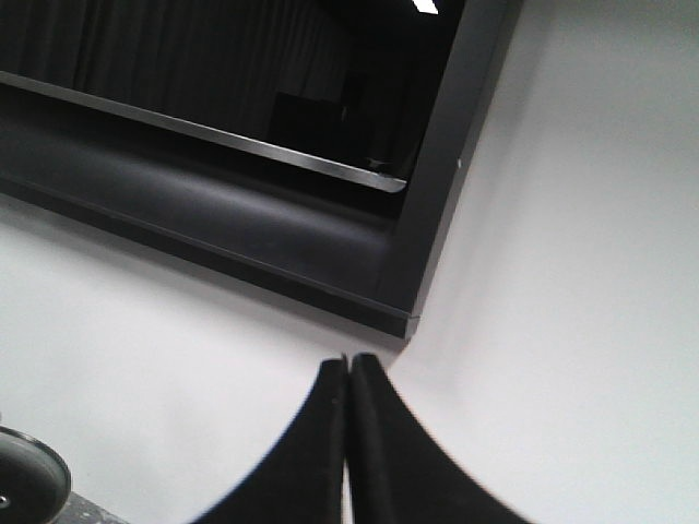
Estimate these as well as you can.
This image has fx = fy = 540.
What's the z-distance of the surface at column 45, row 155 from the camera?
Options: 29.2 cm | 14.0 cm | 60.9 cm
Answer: 60.9 cm
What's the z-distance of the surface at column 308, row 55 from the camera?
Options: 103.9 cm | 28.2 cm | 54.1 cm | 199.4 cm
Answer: 54.1 cm
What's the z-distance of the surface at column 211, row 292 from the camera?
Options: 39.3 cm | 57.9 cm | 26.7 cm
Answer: 57.9 cm
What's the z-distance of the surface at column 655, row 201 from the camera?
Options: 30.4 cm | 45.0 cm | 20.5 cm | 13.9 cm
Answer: 45.0 cm
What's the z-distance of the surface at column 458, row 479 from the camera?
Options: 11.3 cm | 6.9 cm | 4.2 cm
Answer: 6.9 cm
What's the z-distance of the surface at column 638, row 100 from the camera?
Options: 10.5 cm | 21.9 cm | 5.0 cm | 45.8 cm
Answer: 45.8 cm
